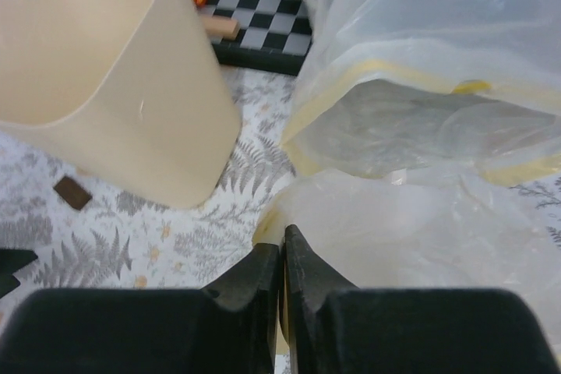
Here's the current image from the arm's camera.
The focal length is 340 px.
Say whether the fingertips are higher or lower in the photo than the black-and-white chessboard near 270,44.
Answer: Lower
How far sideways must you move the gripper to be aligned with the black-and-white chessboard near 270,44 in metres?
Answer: 0.021 m left
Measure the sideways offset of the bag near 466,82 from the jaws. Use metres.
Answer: 0.154 m right
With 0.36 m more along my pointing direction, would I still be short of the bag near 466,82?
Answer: No
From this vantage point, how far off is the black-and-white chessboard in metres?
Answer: 0.520 m
